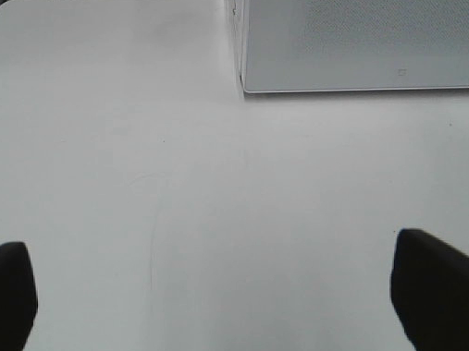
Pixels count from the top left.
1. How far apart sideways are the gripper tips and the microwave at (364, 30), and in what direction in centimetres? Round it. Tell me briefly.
16 centimeters right.
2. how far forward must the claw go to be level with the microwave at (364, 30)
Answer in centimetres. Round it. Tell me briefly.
40 centimeters forward.
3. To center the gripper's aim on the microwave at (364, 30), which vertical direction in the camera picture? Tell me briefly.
Go up.
